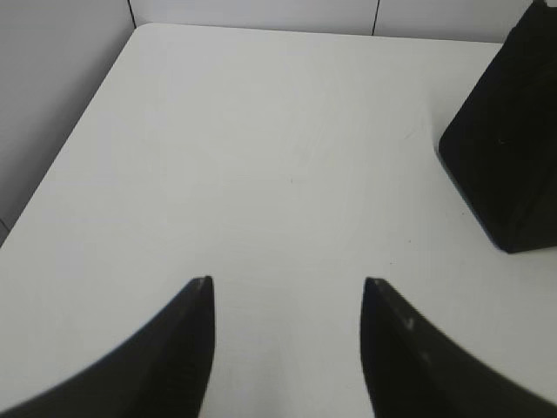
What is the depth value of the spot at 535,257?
395 mm
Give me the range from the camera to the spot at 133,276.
362 mm
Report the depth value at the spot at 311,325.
342 mm
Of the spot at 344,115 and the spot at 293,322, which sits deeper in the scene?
the spot at 344,115
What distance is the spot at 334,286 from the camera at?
371 mm
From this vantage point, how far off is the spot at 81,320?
333 mm
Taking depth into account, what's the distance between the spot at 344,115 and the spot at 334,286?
248 mm
